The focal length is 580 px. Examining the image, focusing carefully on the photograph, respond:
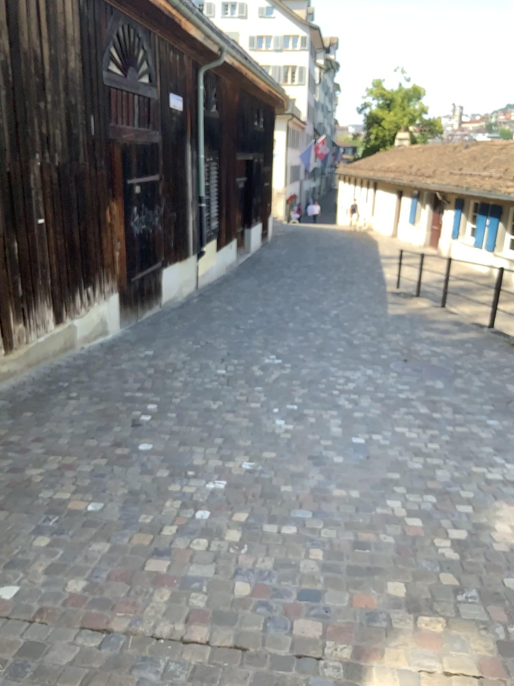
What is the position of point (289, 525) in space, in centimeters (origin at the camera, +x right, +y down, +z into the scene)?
(16, 94, 296)

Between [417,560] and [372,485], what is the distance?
0.82m

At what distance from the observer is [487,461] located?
3930 mm

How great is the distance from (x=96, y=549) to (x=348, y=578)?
1172mm

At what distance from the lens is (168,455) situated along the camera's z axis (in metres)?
3.86

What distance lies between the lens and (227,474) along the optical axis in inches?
141

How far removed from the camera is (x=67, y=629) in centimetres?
218

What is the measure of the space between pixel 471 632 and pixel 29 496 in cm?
235

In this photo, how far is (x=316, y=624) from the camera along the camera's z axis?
2.22 metres

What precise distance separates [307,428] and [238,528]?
1.62 metres

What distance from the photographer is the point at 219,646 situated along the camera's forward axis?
210 centimetres

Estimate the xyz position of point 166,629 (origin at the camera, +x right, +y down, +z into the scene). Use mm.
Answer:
(-349, 1093, 2188)

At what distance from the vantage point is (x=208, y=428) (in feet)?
14.4

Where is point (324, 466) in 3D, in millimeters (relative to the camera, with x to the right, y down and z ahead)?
(427, 812, 3748)

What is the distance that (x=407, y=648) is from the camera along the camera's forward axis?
2.10m

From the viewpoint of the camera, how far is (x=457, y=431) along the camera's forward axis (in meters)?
4.50
